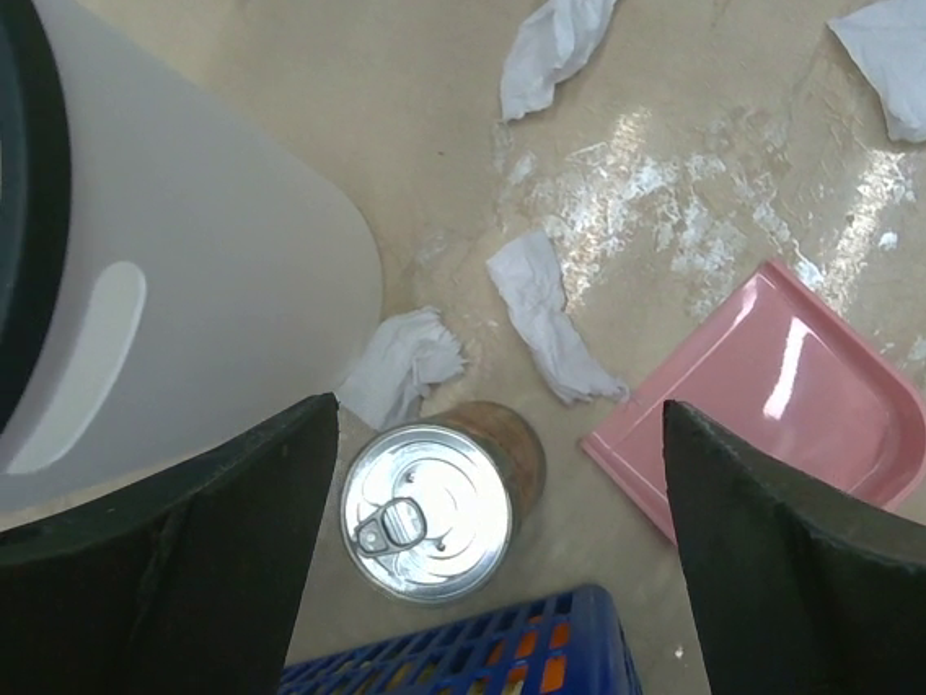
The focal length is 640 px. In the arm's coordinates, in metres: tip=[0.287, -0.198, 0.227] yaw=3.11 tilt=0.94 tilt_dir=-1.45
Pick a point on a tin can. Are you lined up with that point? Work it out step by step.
Tin can: at (440, 491)
Where the gripper would land if lowered vertically: (584, 385)
Error right in the image ≈ -0.050 m
Error up in the image ≈ -0.041 m
Image right, in the arm's axes = (cos(yaw), sin(yaw)) = (cos(3.11), sin(3.11)) = (-1.000, 0.032)
Image up, in the arm's axes = (-sin(yaw), cos(yaw)) = (-0.032, -1.000)
Move = error right * image right + error up * image up = -0.050 * (-1.000, 0.032) + (-0.041) * (-0.032, -1.000) = (0.051, 0.039) m
Goal = tip + move = (0.287, -0.198) + (0.051, 0.039) = (0.338, -0.159) m
Distance to move = sqrt(0.051^2 + 0.039^2) = 0.064 m
Lined up (within 0.02 m)? 0.064 >= 0.02, so no
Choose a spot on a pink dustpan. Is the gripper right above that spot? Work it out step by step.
Pink dustpan: at (773, 364)
Where the gripper would land if lowered vertically: (584, 385)
Error right in the image ≈ 0.101 m
Error up in the image ≈ 0.012 m
Image right, in the arm's axes = (cos(yaw), sin(yaw)) = (cos(3.11), sin(3.11)) = (-1.000, 0.032)
Image up, in the arm's axes = (-sin(yaw), cos(yaw)) = (-0.032, -1.000)
Move = error right * image right + error up * image up = 0.101 * (-1.000, 0.032) + 0.012 * (-0.032, -1.000) = (-0.101, -0.009) m
Goal = tip + move = (0.287, -0.198) + (-0.101, -0.009) = (0.186, -0.207) m
Distance to move = sqrt((-0.101)^2 + (-0.009)^2) = 0.101 m
Lined up (within 0.02 m)? 0.101 >= 0.02, so no
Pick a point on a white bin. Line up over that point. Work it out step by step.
White bin: at (219, 294)
Where the gripper would land if lowered vertically: (584, 385)
Error right in the image ≈ -0.107 m
Error up in the image ≈ 0.035 m
Image right, in the arm's axes = (cos(yaw), sin(yaw)) = (cos(3.11), sin(3.11)) = (-1.000, 0.032)
Image up, in the arm's axes = (-sin(yaw), cos(yaw)) = (-0.032, -1.000)
Move = error right * image right + error up * image up = -0.107 * (-1.000, 0.032) + 0.035 * (-0.032, -1.000) = (0.106, -0.038) m
Goal = tip + move = (0.287, -0.198) + (0.106, -0.038) = (0.393, -0.236) m
Distance to move = sqrt(0.106^2 + (-0.038)^2) = 0.113 m
Lined up before the move (within 0.02 m)? 0.113 >= 0.02, so no
